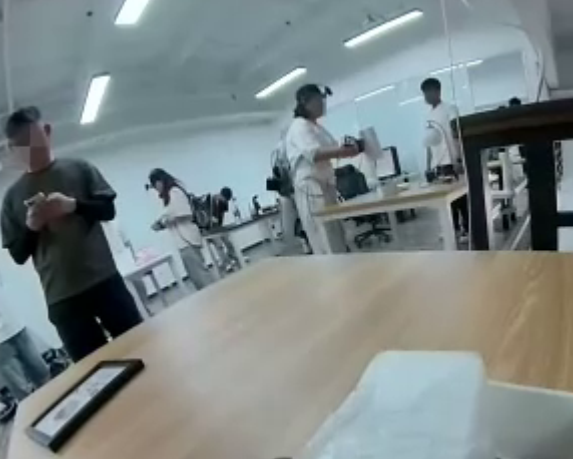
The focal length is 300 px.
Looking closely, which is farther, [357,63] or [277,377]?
[357,63]

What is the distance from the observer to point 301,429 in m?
0.224

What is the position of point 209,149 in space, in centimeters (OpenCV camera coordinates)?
(-143.0, -148.3, 597.7)

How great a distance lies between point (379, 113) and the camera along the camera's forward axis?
16.360 ft

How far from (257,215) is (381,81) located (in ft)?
9.847

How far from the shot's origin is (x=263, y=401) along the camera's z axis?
28.4 cm

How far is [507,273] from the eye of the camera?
1.189 ft

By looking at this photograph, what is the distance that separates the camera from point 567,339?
18.7cm

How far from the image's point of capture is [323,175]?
2399 millimetres

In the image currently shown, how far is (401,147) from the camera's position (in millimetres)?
4782

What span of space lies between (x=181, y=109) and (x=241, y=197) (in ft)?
6.386

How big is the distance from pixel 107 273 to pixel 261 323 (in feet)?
4.015

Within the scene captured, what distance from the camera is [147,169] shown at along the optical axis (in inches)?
216.31

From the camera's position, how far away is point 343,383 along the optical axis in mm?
264

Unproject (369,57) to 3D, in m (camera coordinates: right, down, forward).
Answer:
(1.193, -2.925, 4.908)

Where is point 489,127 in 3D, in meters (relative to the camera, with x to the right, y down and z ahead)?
(0.390, -0.235, 0.538)

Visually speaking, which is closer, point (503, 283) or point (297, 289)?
point (503, 283)

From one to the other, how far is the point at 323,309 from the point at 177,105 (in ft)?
20.227

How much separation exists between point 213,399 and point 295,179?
2.210 metres

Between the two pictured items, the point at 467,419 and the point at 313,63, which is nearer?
the point at 467,419

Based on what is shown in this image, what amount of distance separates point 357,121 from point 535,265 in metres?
5.335

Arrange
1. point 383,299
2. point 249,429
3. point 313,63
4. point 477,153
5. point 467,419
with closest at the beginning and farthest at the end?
point 467,419, point 249,429, point 383,299, point 477,153, point 313,63

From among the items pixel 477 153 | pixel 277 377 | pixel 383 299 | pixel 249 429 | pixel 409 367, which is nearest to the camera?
pixel 409 367
